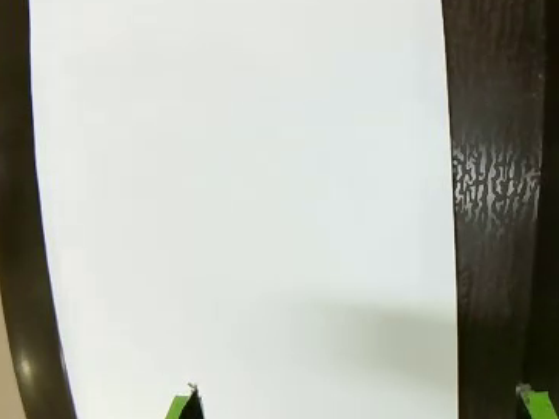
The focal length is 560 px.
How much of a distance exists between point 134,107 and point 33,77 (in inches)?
3.26

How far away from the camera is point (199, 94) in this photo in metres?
0.23

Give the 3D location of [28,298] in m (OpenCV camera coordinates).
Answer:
(-0.146, 0.049, 0.297)

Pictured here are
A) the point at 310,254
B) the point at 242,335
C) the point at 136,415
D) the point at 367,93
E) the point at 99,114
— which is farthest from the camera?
the point at 136,415

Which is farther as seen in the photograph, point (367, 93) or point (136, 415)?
point (136, 415)

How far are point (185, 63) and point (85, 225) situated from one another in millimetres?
103

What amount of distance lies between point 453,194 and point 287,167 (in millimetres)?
64

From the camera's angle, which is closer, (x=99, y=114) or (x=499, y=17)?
(x=499, y=17)

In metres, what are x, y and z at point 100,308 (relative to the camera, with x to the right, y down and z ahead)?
(-0.095, 0.051, 0.279)

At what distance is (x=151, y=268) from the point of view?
0.835 feet

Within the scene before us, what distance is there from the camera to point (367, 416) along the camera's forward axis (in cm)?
20.7

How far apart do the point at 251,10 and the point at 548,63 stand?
4.42 inches

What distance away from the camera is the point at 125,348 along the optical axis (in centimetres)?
27.5

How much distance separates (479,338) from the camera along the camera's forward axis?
0.590ft

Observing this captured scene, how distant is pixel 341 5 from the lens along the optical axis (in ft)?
0.62

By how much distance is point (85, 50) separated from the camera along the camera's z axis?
258mm

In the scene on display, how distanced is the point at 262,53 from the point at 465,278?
0.367 feet

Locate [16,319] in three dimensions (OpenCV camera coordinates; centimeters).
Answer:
(-15.5, 6.1, 29.5)

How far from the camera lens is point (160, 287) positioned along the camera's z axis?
253 millimetres

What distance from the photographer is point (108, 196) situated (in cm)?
26.3

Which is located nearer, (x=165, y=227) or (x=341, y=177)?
(x=341, y=177)

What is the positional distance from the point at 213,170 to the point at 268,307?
6.0cm

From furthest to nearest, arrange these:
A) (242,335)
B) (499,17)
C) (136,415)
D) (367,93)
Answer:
1. (136,415)
2. (242,335)
3. (367,93)
4. (499,17)
